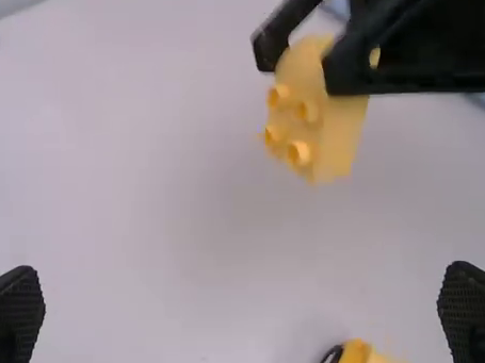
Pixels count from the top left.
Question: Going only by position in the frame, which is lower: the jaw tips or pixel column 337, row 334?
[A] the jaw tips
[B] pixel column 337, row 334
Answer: B

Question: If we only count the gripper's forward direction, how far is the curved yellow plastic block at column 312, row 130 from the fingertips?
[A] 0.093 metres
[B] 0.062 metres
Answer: B

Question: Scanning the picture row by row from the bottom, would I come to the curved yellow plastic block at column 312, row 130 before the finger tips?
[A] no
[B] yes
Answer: A

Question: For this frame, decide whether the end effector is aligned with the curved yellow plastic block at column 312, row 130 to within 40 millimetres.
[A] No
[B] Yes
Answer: B

